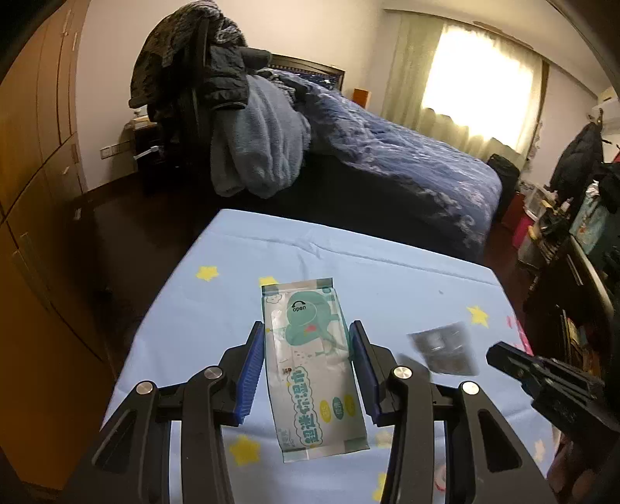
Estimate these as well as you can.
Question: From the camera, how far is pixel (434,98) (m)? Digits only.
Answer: 2.19

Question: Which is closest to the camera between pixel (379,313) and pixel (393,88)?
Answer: pixel (379,313)

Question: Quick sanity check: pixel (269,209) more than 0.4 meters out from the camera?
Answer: Yes

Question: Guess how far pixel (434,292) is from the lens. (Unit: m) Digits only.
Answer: 0.32

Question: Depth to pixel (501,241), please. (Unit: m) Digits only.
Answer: 1.76

